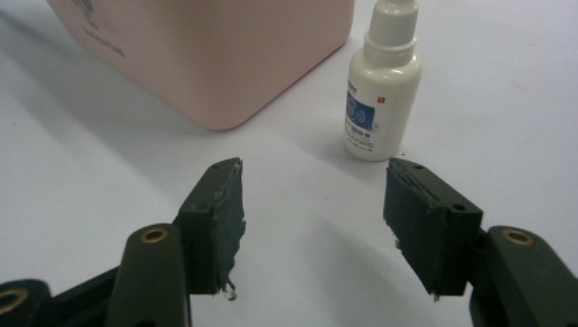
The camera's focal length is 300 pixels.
the small white dropper bottle @ (x=379, y=87) camera distance	12.2 cm
further back: the pink box @ (x=205, y=47) or the spot at pixel (x=528, y=17)	the spot at pixel (x=528, y=17)
the spot at pixel (x=379, y=177) range from camera	15.2 cm
the spot at pixel (x=119, y=87) range from camera	22.3 cm
the spot at pixel (x=458, y=79) observed depth	19.5 cm
nearest pick (the spot at pixel (x=386, y=297), the spot at pixel (x=327, y=33))	the spot at pixel (x=386, y=297)
range to the spot at pixel (x=81, y=130)	19.7 cm
real distance the spot at pixel (x=379, y=177) to the spot at pixel (x=81, y=130)	19.3 cm
